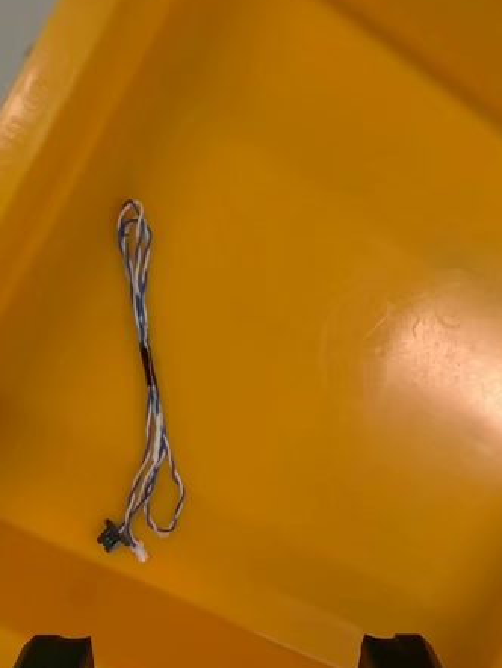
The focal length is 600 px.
So how far away from us is the yellow bin at (409, 259) in this picture (cm)?
Answer: Close to 28.0 centimeters.
Quick check: how far is the yellow bin at (409, 259) from pixel (360, 635) (cm)?
Answer: Somewhere around 18.7 centimeters.
Do you think pixel (170, 646) or pixel (436, 469) is closer to the camera?
Answer: It's pixel (170, 646).
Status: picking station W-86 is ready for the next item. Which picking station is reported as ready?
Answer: The station reported as ready is W-86.
what's the real distance pixel (170, 646) to pixel (436, 469)
Answer in cm.
Answer: approx 14.9 centimeters
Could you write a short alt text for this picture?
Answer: A bundled blue and white cable with small connectors lies in a yellow bin.
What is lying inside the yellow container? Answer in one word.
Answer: Cable
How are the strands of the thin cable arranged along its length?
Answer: Twisted around each other
